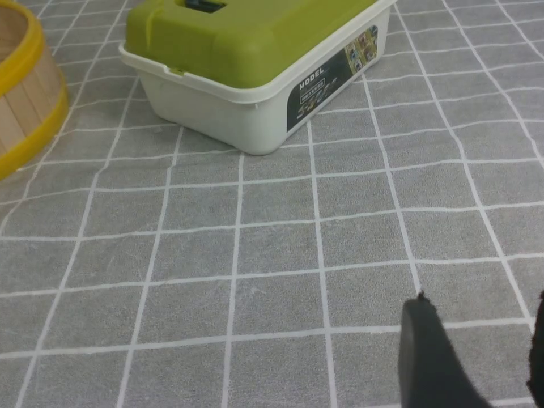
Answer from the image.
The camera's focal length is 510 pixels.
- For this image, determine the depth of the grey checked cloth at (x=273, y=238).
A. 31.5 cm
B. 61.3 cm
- A. 31.5 cm
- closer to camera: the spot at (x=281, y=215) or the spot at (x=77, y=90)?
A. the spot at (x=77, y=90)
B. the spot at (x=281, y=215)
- B. the spot at (x=281, y=215)
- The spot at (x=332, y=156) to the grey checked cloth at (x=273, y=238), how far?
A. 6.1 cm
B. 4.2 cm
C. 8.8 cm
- C. 8.8 cm
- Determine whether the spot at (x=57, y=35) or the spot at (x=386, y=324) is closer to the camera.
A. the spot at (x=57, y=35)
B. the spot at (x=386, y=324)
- B. the spot at (x=386, y=324)
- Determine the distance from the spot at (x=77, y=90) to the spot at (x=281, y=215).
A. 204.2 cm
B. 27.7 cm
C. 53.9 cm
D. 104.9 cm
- B. 27.7 cm
